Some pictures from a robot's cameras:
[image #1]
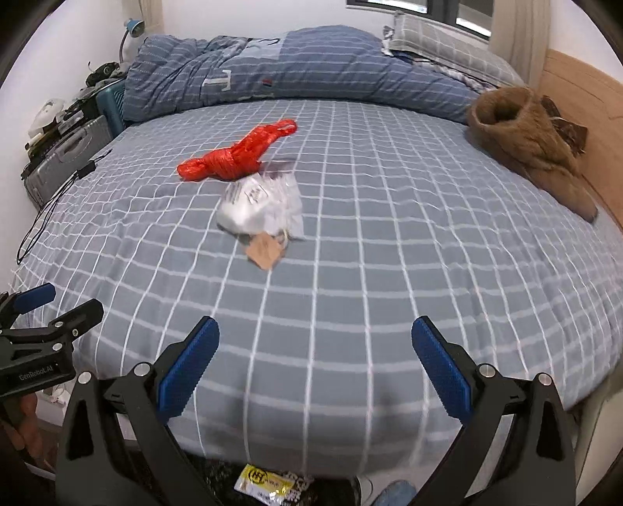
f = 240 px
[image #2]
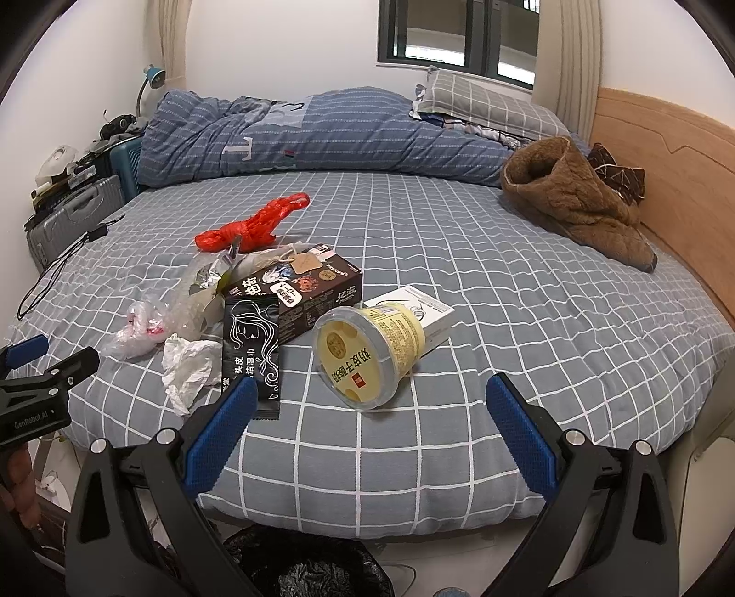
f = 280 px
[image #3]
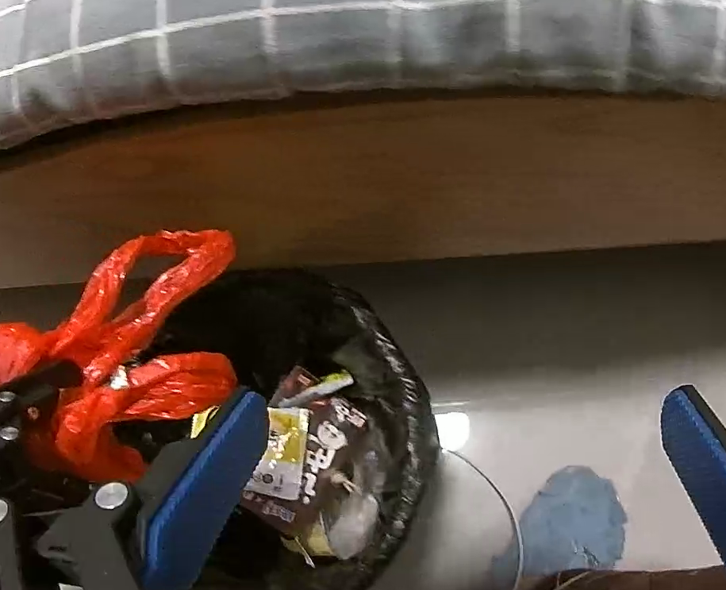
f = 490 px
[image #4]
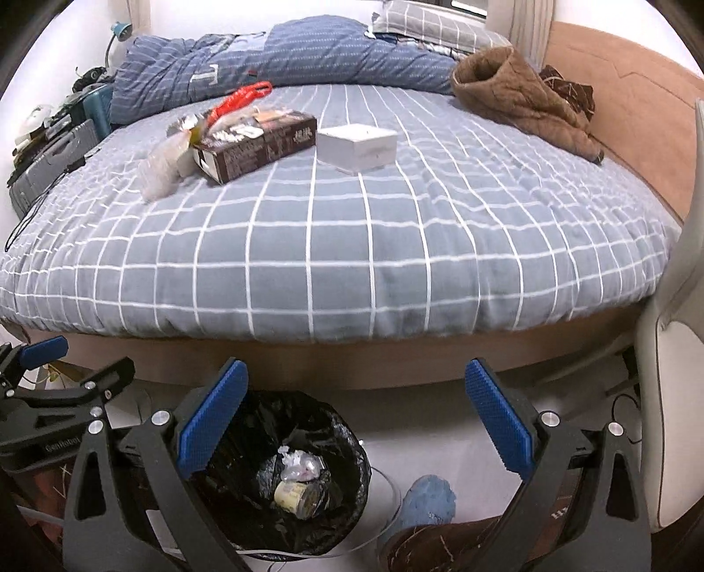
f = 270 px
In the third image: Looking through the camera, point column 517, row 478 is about 52.3 centimeters away.
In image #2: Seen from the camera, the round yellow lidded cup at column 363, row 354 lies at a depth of 20.8 centimeters.
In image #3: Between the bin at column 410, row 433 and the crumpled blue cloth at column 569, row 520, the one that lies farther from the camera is the crumpled blue cloth.
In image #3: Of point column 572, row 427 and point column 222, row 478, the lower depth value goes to point column 222, row 478.
